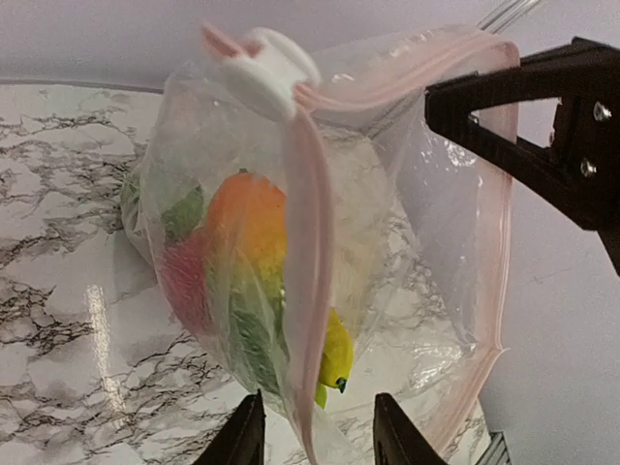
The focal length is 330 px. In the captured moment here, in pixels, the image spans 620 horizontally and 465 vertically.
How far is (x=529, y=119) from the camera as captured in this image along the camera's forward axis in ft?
1.539

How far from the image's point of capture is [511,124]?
0.106m

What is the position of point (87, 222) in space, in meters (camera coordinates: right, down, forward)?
(-0.231, -0.017, 0.275)

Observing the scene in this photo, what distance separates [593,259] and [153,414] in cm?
63.7

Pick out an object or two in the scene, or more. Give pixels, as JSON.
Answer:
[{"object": "white slider", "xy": [266, 68]}]

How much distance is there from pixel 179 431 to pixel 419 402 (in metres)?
0.342

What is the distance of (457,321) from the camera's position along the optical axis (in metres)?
0.578

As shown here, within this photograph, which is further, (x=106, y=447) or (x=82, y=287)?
(x=82, y=287)

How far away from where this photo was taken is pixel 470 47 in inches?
3.36

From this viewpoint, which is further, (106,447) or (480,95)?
(106,447)

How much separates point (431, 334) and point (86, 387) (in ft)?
1.643

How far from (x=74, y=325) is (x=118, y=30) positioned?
0.356 m

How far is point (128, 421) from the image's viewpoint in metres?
0.220

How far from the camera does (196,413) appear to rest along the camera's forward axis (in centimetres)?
26.0

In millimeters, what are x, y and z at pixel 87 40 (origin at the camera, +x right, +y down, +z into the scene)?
(-295, -256, 296)

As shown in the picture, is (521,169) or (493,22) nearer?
(521,169)

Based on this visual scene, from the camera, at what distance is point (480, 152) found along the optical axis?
0.355 ft

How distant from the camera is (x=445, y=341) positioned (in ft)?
1.754
